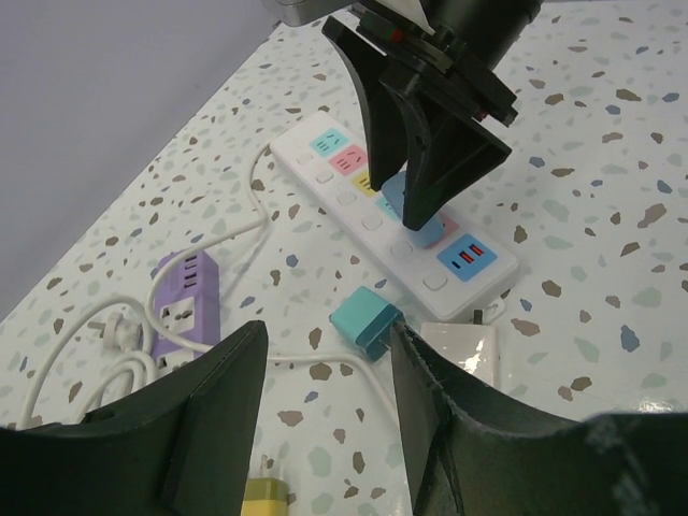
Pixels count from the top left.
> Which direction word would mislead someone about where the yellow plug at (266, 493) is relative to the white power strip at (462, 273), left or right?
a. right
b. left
a.
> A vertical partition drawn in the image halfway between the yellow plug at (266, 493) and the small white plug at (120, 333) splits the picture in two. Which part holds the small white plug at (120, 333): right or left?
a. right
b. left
b.
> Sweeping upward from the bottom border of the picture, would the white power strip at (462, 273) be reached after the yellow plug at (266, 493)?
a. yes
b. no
a.
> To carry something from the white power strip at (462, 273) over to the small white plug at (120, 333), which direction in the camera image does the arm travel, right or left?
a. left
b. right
a.
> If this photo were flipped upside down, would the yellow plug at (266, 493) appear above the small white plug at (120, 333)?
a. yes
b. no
a.
